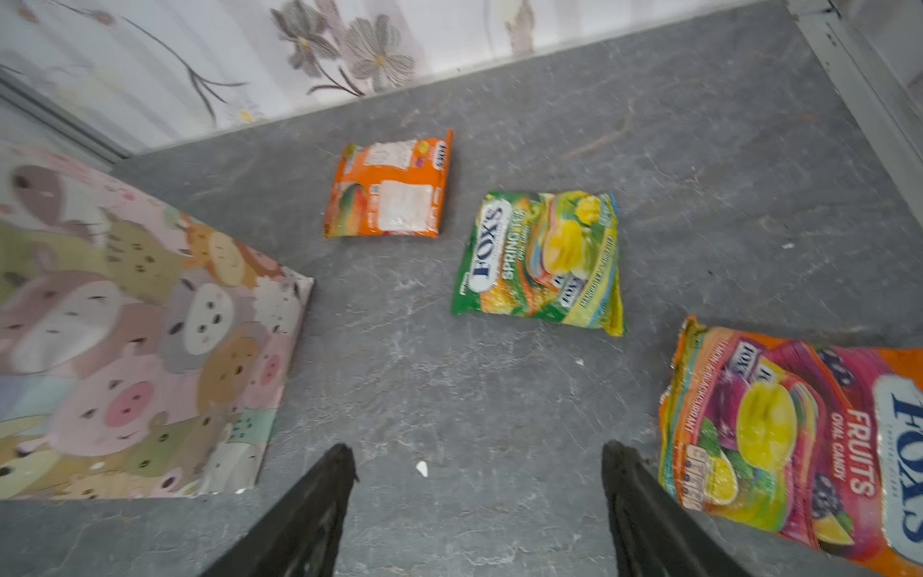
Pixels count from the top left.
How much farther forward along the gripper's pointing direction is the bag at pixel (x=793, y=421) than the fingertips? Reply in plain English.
The forward offset of the bag at pixel (x=793, y=421) from the gripper's fingertips along the tool axis is 8.3 centimetres.
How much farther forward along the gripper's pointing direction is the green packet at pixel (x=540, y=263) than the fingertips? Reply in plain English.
The forward offset of the green packet at pixel (x=540, y=263) from the gripper's fingertips along the tool axis is 20.5 centimetres.
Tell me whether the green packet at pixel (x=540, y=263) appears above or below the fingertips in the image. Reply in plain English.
In the image, the green packet at pixel (x=540, y=263) is above the fingertips.
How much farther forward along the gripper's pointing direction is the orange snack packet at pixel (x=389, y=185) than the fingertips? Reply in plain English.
The forward offset of the orange snack packet at pixel (x=389, y=185) from the gripper's fingertips along the tool axis is 33.0 centimetres.
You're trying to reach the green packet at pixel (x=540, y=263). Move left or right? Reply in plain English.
Measured against the claw, the green packet at pixel (x=540, y=263) lies right.
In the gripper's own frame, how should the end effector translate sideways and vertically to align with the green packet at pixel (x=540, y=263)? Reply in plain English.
The in-plane displacement from the gripper axis to the green packet at pixel (x=540, y=263) amounts to 6.3 centimetres to the right and 3.4 centimetres down.
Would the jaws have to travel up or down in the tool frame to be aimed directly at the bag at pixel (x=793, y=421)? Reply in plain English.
In the gripper frame, pointing straight at the bag at pixel (x=793, y=421) requires the gripper to move down.
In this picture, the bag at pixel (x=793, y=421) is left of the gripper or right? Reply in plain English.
The lateral correction needed for the bag at pixel (x=793, y=421) is to the right.
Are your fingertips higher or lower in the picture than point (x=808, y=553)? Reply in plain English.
The fingertips are higher in the picture.
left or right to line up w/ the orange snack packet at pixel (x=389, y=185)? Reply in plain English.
The orange snack packet at pixel (x=389, y=185) lies to the gripper's left.
